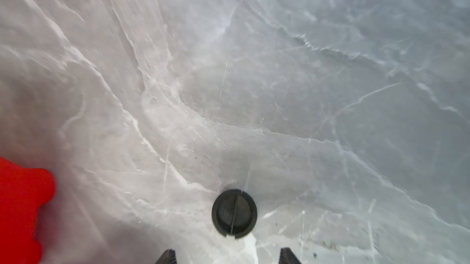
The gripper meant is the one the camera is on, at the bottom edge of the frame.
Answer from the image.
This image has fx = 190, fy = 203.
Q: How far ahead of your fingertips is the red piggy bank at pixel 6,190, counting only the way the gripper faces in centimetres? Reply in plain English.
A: 3.0 cm forward.
